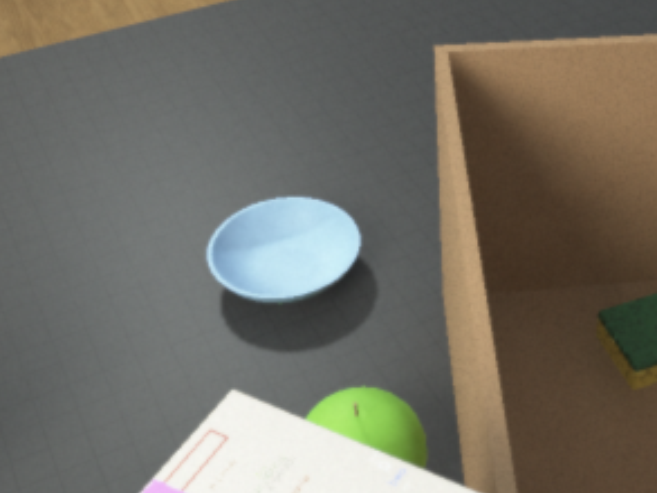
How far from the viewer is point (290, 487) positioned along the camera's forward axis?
32.2 cm

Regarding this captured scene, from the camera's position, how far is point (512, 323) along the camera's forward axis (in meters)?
0.78

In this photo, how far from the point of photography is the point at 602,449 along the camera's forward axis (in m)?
0.68

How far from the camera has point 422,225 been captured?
87.2 cm

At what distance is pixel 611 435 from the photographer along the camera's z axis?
691 millimetres

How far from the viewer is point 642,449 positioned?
0.68 metres
